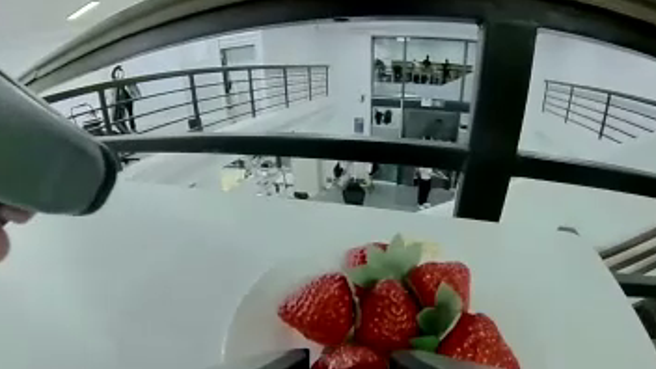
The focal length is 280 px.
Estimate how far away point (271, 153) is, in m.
0.408
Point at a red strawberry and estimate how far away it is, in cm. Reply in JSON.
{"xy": [321, 308], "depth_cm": 10.9}
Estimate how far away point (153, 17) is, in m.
0.307
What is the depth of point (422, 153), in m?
0.330
